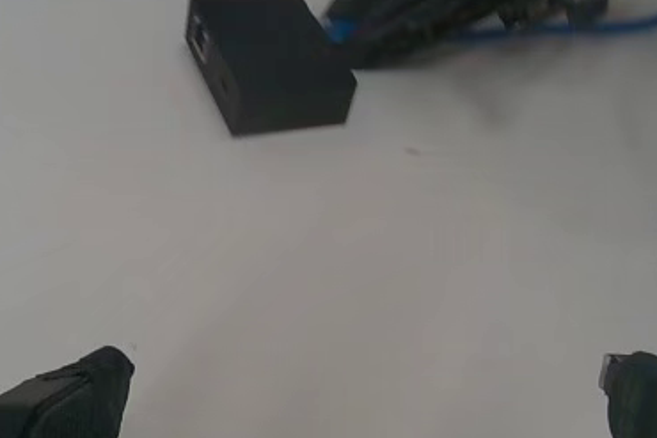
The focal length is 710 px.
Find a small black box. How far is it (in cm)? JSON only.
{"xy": [269, 64], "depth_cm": 23.7}
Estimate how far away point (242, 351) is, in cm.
18.2
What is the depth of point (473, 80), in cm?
28.1
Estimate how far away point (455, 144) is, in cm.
25.4
